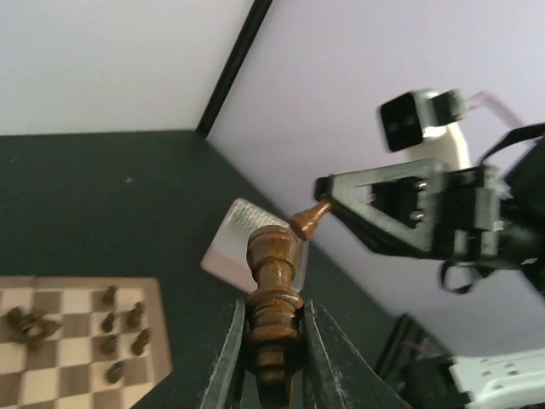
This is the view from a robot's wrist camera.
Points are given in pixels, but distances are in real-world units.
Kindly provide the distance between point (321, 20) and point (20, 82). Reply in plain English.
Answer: I'd say 0.604 m.
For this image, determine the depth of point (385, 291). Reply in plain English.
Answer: Point (385, 291) sits about 0.796 m away.
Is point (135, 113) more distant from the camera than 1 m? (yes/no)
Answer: no
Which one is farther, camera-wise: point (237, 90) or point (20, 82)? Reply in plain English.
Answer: The farther one is point (237, 90).
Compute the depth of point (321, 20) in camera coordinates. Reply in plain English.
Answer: It's 0.748 m away.
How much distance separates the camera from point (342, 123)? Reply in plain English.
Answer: Somewhere near 0.770 m.
